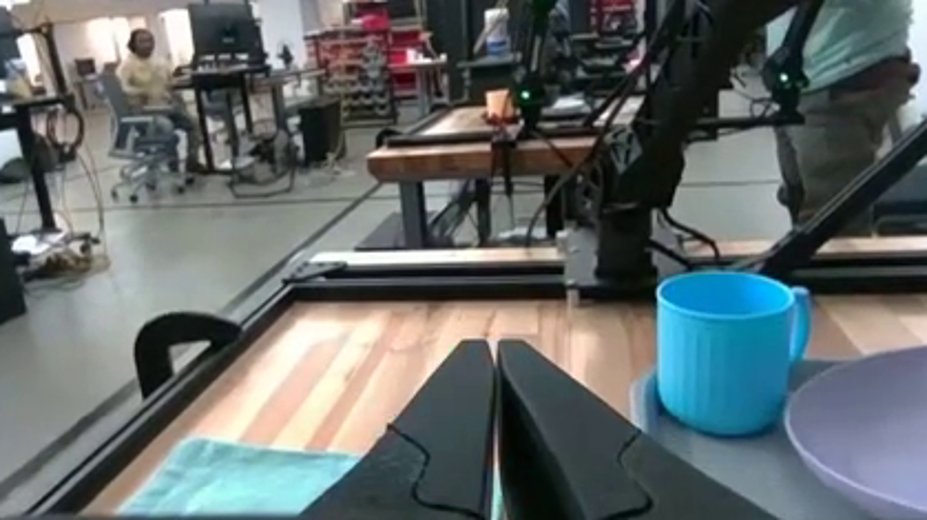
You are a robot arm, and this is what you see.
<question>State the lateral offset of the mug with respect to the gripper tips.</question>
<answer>right by 16.9cm</answer>
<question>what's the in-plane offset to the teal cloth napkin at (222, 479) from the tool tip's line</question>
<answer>left by 15.6cm and down by 25.3cm</answer>
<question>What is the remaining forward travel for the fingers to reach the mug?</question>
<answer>approximately 31.2cm</answer>
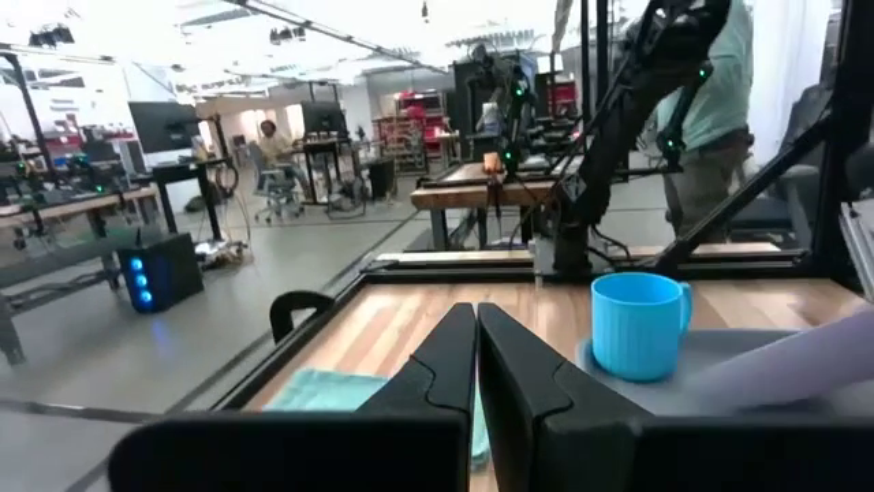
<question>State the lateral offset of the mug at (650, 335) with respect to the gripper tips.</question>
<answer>right by 20.4cm</answer>
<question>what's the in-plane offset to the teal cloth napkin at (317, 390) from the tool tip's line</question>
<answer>left by 14.9cm and down by 26.2cm</answer>
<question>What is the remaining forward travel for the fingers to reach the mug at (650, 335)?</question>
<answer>approximately 29.8cm</answer>
